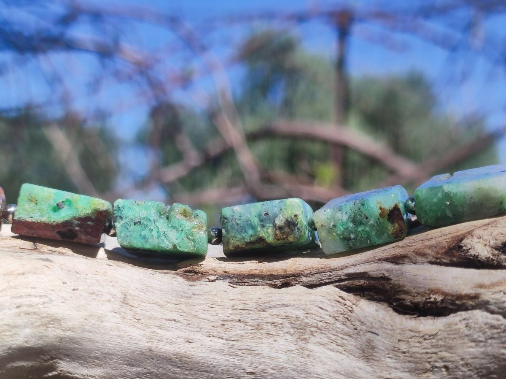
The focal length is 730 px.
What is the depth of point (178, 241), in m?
0.117
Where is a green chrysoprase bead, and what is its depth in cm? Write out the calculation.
Position in the image: (60, 215)
Edge pixels: (16, 209), (109, 221)
Span in pixels = √((109 - 16)² + (221 - 209)²) = 94 px
Real span ≈ 1.5 cm
Depth = focal length × real span / span in pixels = 730 × 1.5 / 94 = 11.6 cm
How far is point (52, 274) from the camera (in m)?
0.111
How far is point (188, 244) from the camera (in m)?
0.117
